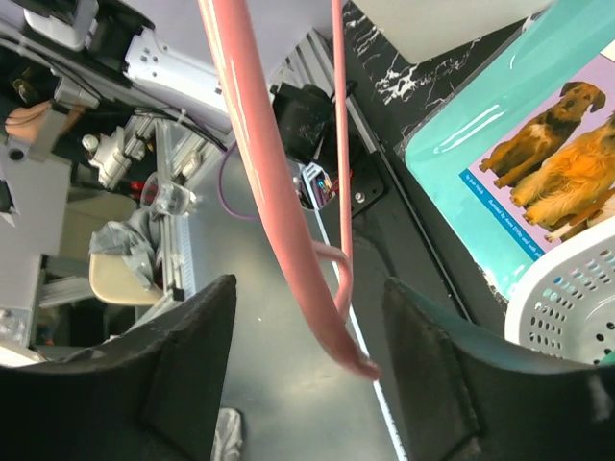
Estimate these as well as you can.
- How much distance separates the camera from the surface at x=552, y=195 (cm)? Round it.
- Roughly 35 cm.
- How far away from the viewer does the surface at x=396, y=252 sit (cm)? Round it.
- Roughly 46 cm.
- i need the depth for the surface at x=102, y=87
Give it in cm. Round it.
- I'd say 66 cm.
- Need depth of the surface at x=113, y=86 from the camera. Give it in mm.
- I'd say 658 mm.
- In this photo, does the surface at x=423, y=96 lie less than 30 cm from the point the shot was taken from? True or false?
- false
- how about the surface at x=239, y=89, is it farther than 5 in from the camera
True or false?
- false
